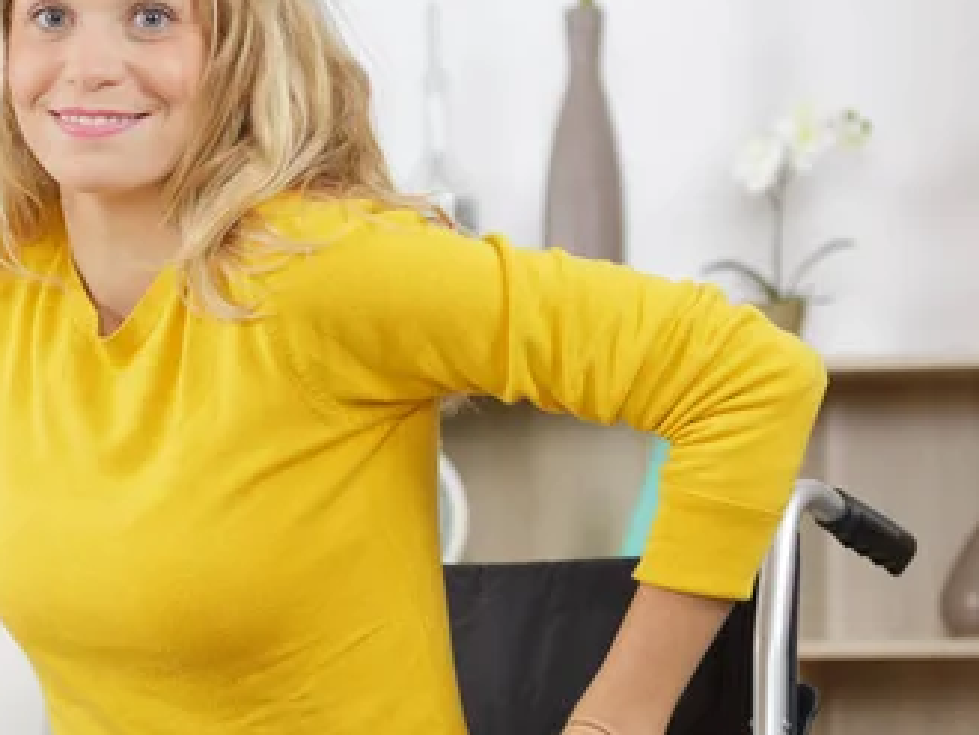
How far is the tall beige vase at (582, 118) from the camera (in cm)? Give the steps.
Edges: (583, 4), (583, 256)
Actual span ≈ 31.3 cm
Span in pixels = 256 - 4 = 252 px
Focal length ≈ 2710 px
Distance = focal length · actual span / span in pixels = 2710 · 31.3 / 252 = 336.6 cm
